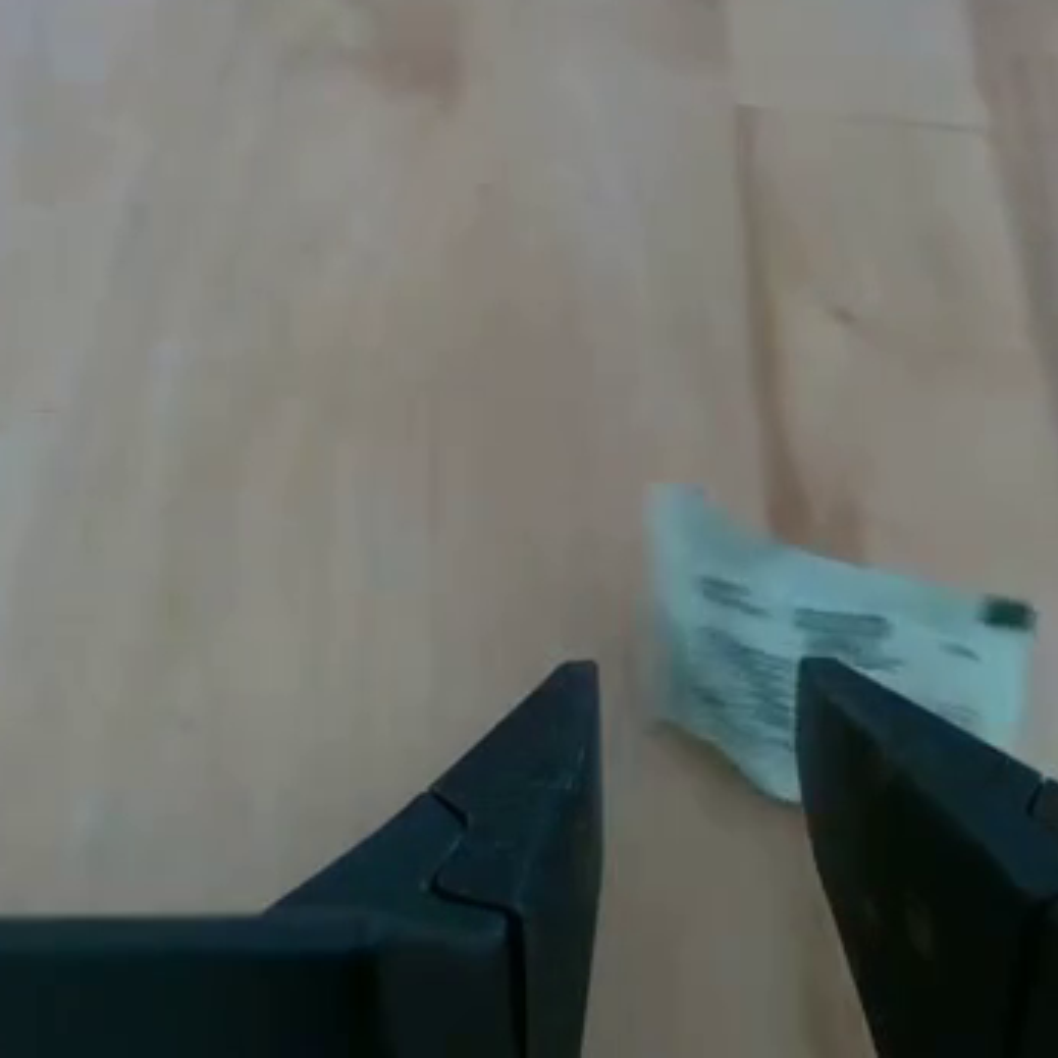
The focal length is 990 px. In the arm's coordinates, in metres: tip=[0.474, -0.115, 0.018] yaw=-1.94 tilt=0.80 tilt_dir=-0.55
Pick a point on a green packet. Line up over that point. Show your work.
Green packet: pixel (765, 603)
Where the gripper would land: (655, 728)
Offset right in the picture: about 0.015 m
Offset up in the picture: about 0.017 m
Picture right, in the arm's axes = (cos(yaw), sin(yaw)) = (cos(-1.94), sin(-1.94)) = (-0.361, -0.933)
Picture up, in the arm's axes = (-sin(yaw), cos(yaw)) = (0.933, -0.361)
Move = offset right * picture right + offset up * picture up = 0.015 * (-0.361, -0.933) + 0.017 * (0.933, -0.361) = (0.010, -0.020) m
New position = tip + move = (0.474, -0.115) + (0.010, -0.020) = (0.484, -0.135) m
Distance to move = sqrt(0.010^2 + (-0.020)^2) = 0.022 m
Already lined up (within 0.02 m)? 0.022 >= 0.02, so no
